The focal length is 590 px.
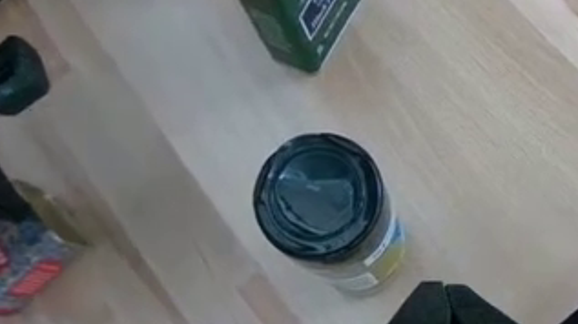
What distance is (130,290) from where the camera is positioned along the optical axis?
0.479 meters

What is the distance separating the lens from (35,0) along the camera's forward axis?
1.948ft

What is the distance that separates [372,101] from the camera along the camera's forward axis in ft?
1.033

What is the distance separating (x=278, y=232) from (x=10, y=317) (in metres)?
0.381

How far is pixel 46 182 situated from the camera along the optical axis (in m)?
0.528

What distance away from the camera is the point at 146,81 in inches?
14.03

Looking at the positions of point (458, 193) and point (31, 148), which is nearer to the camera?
point (458, 193)

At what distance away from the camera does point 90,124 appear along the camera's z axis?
53.6cm

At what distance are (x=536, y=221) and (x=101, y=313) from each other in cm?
34.7

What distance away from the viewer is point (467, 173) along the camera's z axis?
11.35 inches

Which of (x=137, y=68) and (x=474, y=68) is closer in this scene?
(x=474, y=68)

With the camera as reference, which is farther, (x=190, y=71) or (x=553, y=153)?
(x=190, y=71)

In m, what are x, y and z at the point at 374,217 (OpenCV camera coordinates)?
(0.028, 0.018, 0.188)

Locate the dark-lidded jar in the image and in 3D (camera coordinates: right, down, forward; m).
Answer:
(325, 213), at (0.013, 0.017, 0.195)

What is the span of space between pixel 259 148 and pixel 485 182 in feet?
0.396

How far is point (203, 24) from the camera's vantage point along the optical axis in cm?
35.8

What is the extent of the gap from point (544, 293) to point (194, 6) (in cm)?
25.3

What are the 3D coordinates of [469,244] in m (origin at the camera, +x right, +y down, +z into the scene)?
(0.088, 0.040, 0.277)
